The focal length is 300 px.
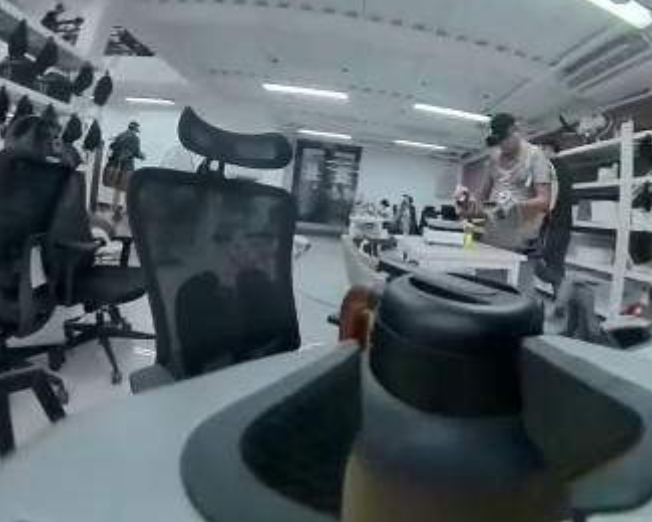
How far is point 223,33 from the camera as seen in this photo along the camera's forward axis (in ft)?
10.706

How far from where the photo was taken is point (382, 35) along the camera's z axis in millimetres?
2618

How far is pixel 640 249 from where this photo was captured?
1.615 meters

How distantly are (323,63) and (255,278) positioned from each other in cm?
393.7

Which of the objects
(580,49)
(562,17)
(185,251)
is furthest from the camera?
(580,49)

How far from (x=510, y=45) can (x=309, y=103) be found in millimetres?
3485

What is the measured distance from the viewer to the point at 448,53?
2572 millimetres

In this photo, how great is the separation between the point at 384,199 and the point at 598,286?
3936 mm

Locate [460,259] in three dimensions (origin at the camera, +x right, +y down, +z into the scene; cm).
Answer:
(63.8, 1.1, 137.8)

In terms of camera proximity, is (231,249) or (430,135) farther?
(430,135)

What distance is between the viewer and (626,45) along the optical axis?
1.273 metres

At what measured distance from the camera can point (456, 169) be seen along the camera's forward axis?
5.168 meters

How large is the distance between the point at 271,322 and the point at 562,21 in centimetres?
323.0

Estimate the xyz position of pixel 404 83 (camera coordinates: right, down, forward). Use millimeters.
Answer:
(1038, -2681, 3985)

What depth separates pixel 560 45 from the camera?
1927mm

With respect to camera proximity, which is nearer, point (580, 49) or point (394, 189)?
point (580, 49)

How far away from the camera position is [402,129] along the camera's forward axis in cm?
482.3

